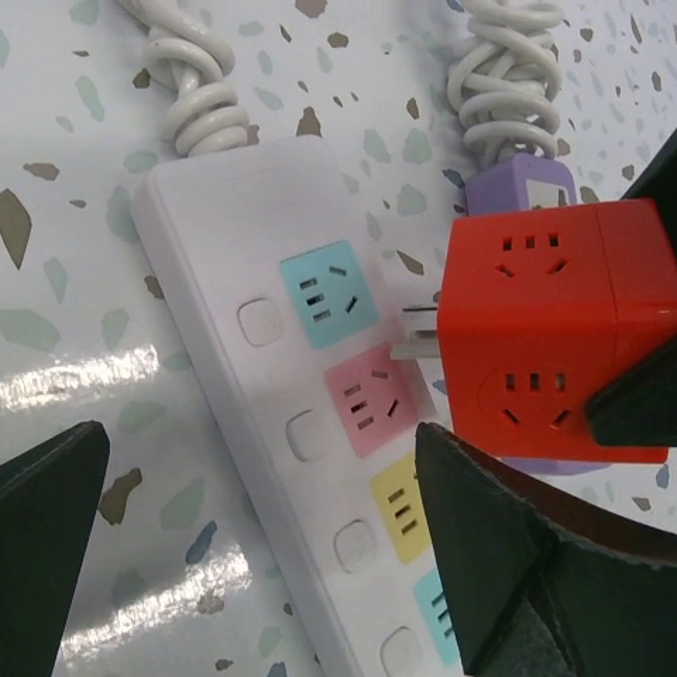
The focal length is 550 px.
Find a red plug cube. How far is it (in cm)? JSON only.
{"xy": [557, 296], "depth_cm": 13.9}
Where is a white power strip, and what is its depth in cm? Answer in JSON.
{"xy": [257, 246], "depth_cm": 19.0}
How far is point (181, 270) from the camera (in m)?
0.18
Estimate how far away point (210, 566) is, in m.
0.19
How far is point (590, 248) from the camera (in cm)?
15.1
